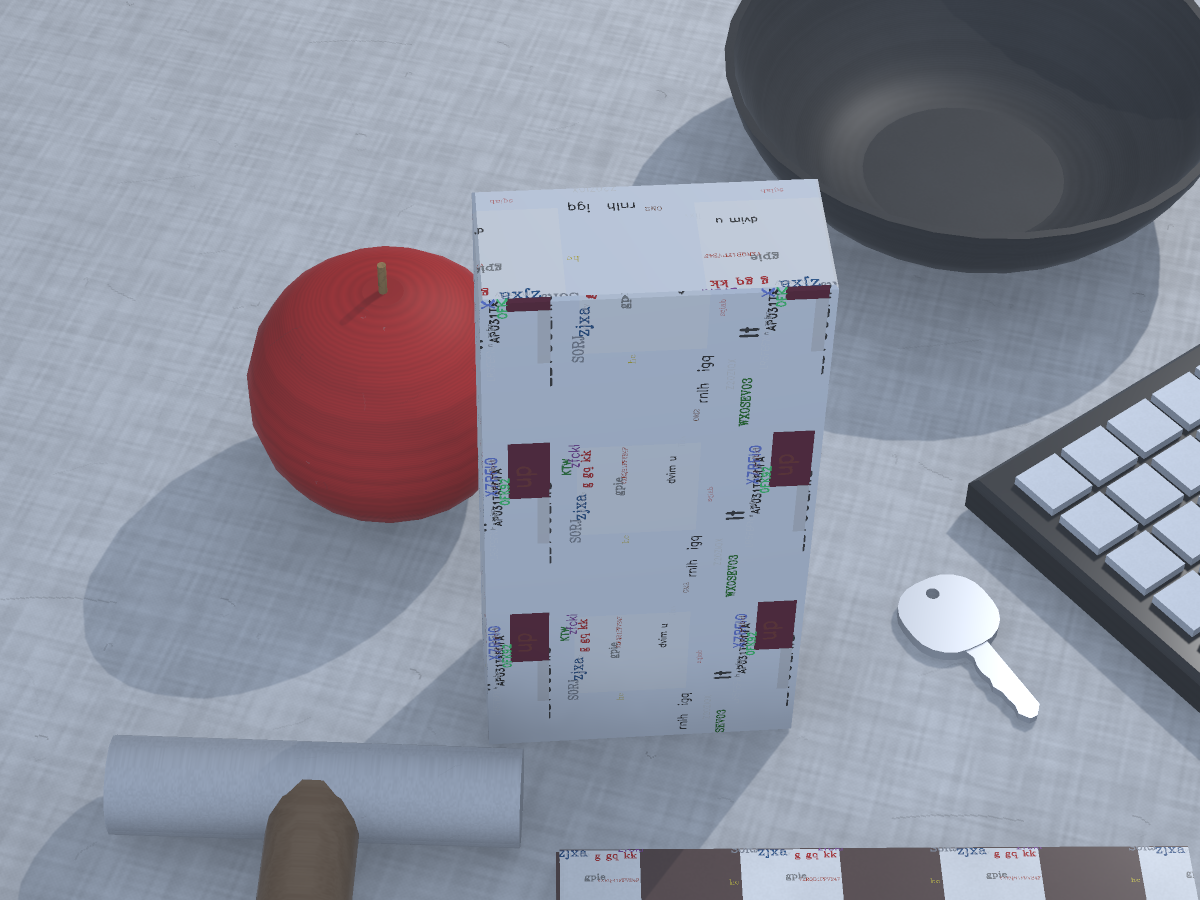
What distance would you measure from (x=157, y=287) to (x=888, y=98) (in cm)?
25.9

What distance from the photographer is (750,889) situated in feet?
2.406

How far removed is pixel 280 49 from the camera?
98.1cm

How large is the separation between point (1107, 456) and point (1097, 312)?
81mm

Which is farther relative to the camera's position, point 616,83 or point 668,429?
point 616,83

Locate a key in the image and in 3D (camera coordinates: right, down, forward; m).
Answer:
[962,633], at (0.104, 0.053, 0.802)

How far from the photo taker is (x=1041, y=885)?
73.6 centimetres

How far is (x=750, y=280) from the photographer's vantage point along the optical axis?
656 mm

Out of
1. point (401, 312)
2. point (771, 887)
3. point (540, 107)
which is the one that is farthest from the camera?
point (540, 107)

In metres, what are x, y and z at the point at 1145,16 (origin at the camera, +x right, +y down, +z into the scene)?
(0.184, -0.146, 0.941)

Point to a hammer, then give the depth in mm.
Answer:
(313, 800), 732 mm

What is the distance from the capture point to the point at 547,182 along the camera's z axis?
3.070 feet

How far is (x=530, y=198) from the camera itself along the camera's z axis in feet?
2.212

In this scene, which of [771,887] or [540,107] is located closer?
[771,887]

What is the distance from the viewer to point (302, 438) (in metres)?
0.788

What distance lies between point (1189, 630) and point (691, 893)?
0.167m

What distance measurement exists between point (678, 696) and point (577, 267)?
0.157 m

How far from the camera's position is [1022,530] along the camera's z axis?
81.8 cm

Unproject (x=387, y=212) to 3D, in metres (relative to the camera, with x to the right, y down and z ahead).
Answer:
(-0.070, -0.079, 0.924)
